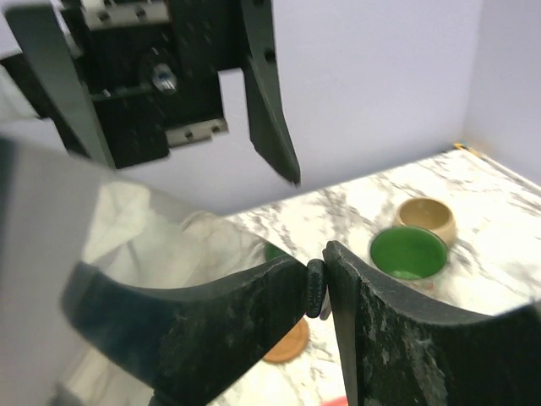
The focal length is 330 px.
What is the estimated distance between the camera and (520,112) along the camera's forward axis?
656 millimetres

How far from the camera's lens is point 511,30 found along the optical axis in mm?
625

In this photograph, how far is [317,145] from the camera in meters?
0.768

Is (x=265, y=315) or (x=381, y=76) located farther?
(x=381, y=76)

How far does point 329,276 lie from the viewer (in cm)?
12.2

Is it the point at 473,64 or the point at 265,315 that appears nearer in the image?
the point at 265,315

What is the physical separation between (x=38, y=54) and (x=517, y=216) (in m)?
0.714

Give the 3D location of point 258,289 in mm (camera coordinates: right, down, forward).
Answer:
(-4, 22, 88)

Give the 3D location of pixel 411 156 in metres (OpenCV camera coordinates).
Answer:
(0.351, -0.123, 0.838)

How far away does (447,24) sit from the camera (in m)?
0.676

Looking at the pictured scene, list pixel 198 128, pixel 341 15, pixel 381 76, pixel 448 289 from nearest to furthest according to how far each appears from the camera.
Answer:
pixel 198 128 → pixel 448 289 → pixel 341 15 → pixel 381 76

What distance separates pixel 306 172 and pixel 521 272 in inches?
18.21

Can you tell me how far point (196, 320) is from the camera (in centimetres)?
6.6

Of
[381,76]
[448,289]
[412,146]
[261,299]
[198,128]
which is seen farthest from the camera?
[412,146]

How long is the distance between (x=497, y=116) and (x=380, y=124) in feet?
0.804

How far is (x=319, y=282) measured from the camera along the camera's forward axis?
0.121 metres

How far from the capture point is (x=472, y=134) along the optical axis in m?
0.803

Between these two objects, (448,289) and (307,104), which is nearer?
(448,289)

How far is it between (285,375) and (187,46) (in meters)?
0.424

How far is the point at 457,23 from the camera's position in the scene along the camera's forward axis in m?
0.678

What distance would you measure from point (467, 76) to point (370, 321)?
0.854 metres

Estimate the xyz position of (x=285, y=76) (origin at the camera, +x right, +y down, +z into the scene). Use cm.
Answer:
(2.4, -26.0, 66.8)

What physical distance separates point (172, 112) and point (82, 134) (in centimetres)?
7.6
